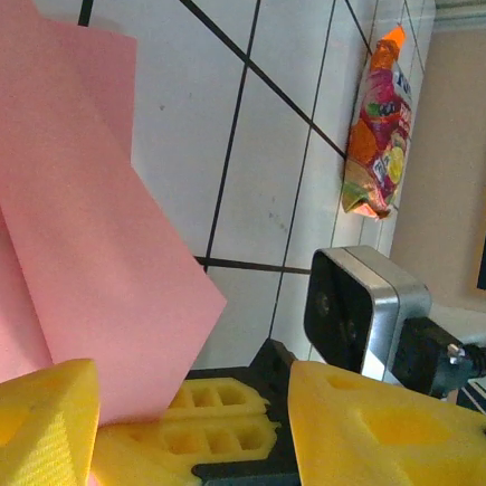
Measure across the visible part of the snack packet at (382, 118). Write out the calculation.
True size ~ 15.4 cm
Edges: (364, 213), (401, 27)
Size in the image = sqrt((401 - 364)**2 + (213 - 27)**2) = 190 px
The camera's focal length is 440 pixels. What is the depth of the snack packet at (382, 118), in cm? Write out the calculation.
Depth = focal length * true size / size in the image = 440 * 15.4 / 190 = 35.7 cm
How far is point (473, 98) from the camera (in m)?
0.651
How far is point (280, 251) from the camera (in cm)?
28.9
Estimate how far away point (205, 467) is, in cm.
13.6
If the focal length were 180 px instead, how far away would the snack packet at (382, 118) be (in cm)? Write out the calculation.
Depth = focal length * true size / size in the image = 180 * 15.4 / 190 = 14.6 cm
